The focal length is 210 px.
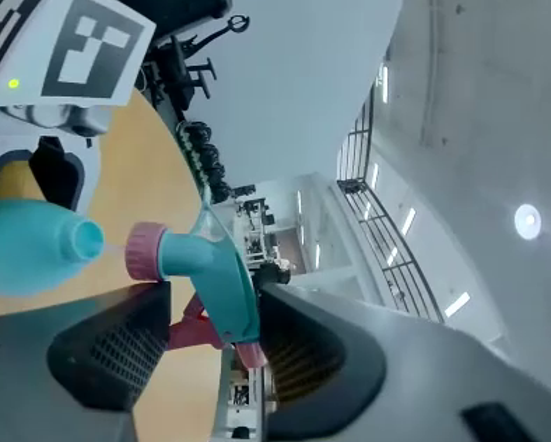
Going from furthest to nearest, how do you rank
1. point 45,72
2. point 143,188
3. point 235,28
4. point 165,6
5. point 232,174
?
point 232,174, point 235,28, point 165,6, point 143,188, point 45,72

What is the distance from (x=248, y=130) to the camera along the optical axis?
259.9 cm

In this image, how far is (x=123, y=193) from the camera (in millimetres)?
291

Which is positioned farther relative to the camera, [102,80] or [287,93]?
[287,93]

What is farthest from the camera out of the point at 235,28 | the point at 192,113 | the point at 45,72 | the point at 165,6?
the point at 192,113

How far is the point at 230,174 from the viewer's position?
3.16m

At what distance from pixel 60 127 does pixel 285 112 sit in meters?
2.82

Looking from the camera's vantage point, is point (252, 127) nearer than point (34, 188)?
No

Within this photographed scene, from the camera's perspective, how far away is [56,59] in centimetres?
3.6

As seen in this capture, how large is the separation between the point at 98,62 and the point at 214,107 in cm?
254.5

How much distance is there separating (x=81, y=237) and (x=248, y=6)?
2403 mm

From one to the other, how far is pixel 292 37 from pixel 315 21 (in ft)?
1.00

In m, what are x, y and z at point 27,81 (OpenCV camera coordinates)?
(-0.089, -0.049, 0.031)

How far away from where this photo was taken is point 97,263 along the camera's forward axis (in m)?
0.22

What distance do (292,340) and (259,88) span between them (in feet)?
8.55

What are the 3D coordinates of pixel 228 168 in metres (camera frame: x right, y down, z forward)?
(-0.688, -0.789, 3.059)

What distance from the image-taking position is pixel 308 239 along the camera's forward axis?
516.6cm

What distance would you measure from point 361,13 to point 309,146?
189.6 cm

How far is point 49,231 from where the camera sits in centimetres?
6.9

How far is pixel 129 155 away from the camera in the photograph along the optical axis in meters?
0.31

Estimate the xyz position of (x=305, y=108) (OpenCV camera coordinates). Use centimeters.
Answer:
(45.3, -143.4, 256.5)

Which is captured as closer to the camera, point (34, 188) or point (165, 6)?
point (34, 188)

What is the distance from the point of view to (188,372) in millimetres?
459
